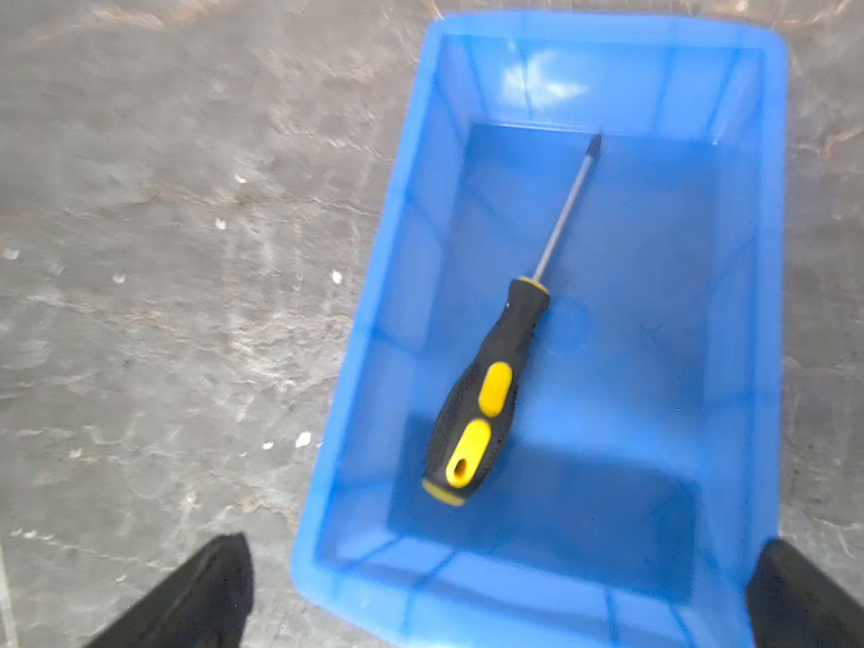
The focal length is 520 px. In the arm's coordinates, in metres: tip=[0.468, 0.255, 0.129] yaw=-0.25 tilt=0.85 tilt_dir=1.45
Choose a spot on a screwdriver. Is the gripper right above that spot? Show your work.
Screwdriver: at (487, 396)
Spot straight below the gripper: (544, 514)
Offset right in the picture ≈ -0.018 m
Offset up in the picture ≈ 0.039 m
Picture right, in the arm's axes = (cos(yaw), sin(yaw)) = (cos(-0.25), sin(-0.25)) = (0.969, -0.247)
Picture up, in the arm's axes = (-sin(yaw), cos(yaw)) = (0.247, 0.969)
Move = offset right · picture right + offset up · picture up = -0.018 · (0.969, -0.247) + 0.039 · (0.247, 0.969) = (-0.008, 0.042) m
New position = tip + move = (0.468, 0.255) + (-0.008, 0.042) = (0.460, 0.297) m
Length of the move = √((-0.008)² + 0.042²) = 0.043 m
Lined up (within 0.02 m)? 0.043 ≥ 0.02, so no
